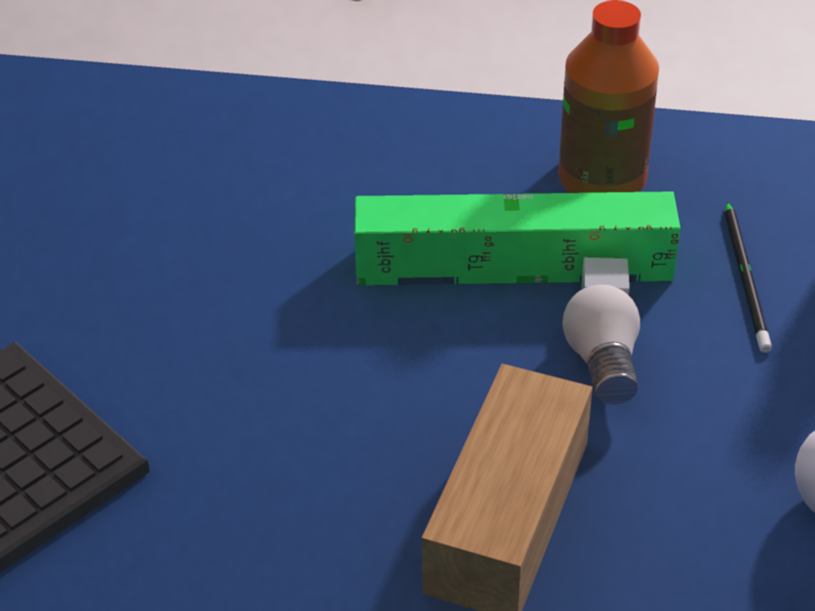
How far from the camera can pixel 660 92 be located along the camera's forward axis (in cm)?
218.8

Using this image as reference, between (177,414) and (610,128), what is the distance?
1.072 feet

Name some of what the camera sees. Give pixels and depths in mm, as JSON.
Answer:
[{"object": "box", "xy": [512, 237], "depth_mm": 1003}, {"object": "block", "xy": [506, 492], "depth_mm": 849}]

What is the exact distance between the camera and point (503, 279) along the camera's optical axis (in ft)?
3.371

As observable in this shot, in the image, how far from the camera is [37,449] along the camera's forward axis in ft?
3.011

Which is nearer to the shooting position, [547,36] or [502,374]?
[502,374]

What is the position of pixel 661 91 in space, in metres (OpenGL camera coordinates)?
(0.338, 0.284, -2.189)

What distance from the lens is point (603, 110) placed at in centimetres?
103.2

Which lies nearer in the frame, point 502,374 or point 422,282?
point 502,374

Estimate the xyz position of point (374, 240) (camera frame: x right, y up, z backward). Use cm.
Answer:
(-2.0, 4.0, -100.4)

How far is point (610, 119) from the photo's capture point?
3.400ft

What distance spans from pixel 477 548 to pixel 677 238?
276 millimetres

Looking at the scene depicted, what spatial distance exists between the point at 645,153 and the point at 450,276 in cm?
15.8

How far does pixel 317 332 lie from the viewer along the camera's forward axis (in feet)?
3.287

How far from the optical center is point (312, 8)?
7.684 feet

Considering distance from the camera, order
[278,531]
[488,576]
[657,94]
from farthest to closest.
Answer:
[657,94] → [278,531] → [488,576]

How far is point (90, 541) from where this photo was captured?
0.890 m

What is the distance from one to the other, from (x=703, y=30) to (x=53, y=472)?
5.200 feet
